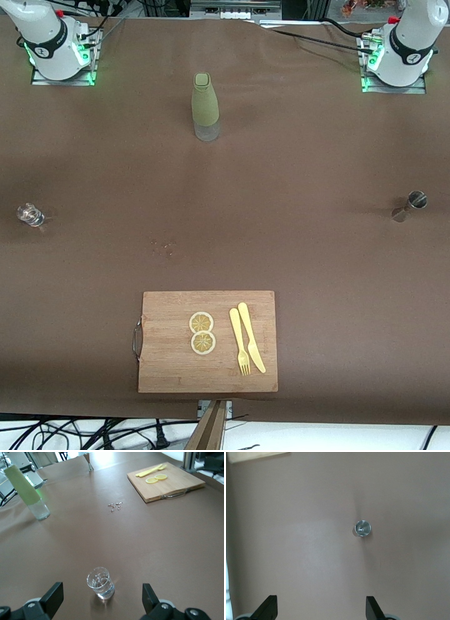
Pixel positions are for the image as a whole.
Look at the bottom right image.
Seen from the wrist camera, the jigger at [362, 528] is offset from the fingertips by twelve centimetres right.
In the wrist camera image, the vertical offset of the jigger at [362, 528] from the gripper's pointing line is eight centimetres up.
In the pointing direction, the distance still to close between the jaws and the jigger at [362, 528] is thirty-nine centimetres.
